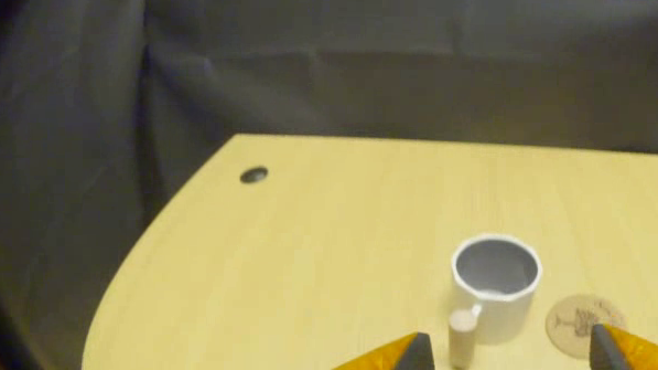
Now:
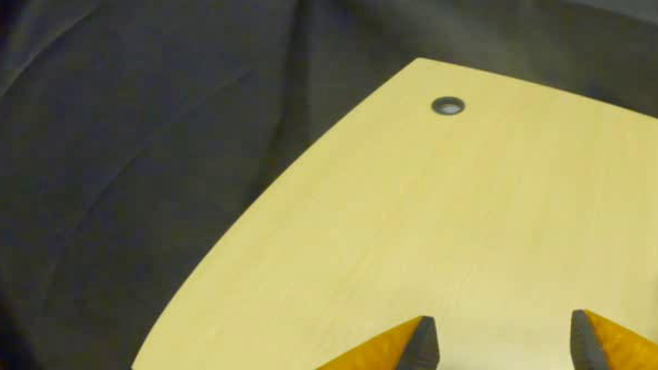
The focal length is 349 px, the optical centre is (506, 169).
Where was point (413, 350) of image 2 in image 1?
on the gripper
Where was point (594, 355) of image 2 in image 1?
on the gripper
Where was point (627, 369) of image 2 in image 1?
on the gripper
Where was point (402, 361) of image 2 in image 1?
on the gripper
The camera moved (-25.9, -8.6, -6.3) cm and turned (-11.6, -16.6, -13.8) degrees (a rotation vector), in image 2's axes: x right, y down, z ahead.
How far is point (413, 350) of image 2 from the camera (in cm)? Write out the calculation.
In image 1: it moves with the camera, so can't triangulate
Depth by eye ≈ 10.9 cm
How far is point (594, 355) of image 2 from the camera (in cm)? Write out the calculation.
In image 1: it moves with the camera, so can't triangulate
Depth by eye ≈ 10.6 cm
